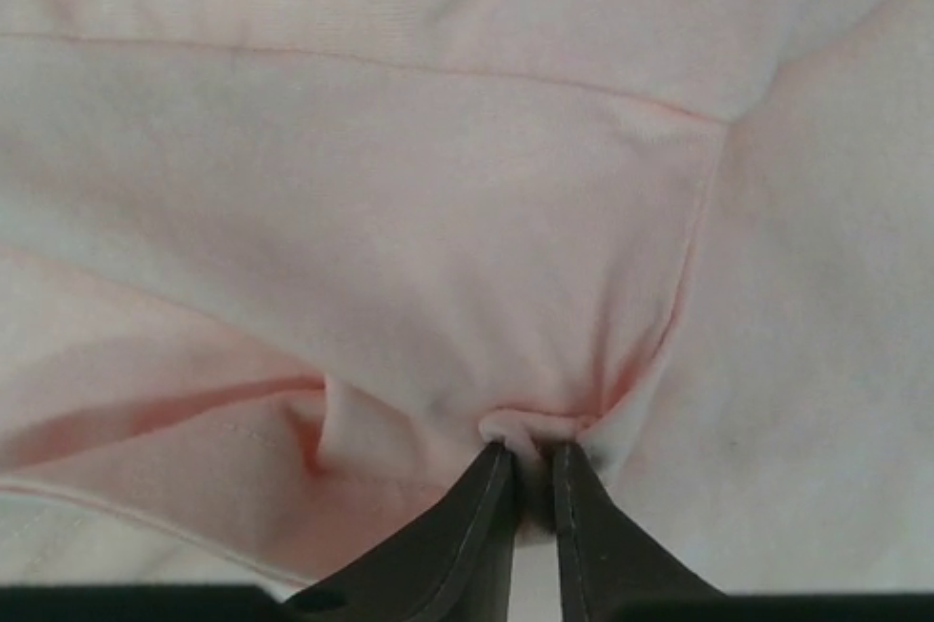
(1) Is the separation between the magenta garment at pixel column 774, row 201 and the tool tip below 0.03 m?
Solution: no
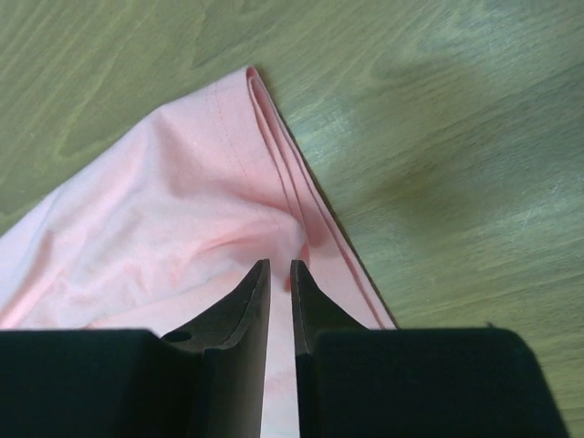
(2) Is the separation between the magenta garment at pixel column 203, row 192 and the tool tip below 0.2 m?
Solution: yes
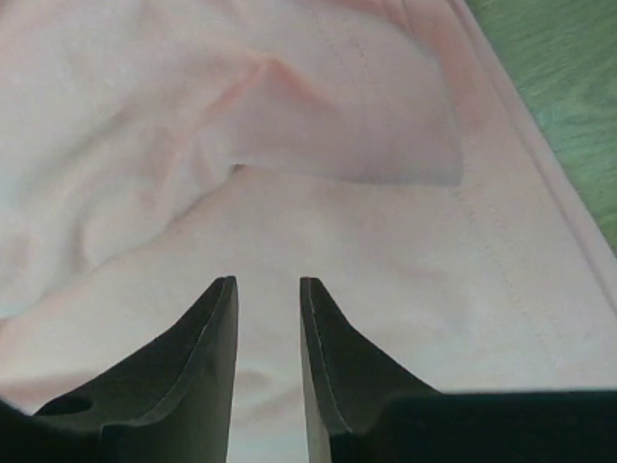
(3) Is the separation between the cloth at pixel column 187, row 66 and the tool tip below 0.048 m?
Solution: no
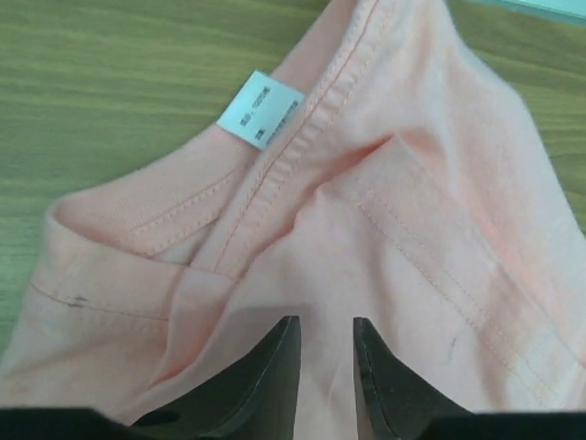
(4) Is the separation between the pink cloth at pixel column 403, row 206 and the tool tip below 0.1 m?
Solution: yes
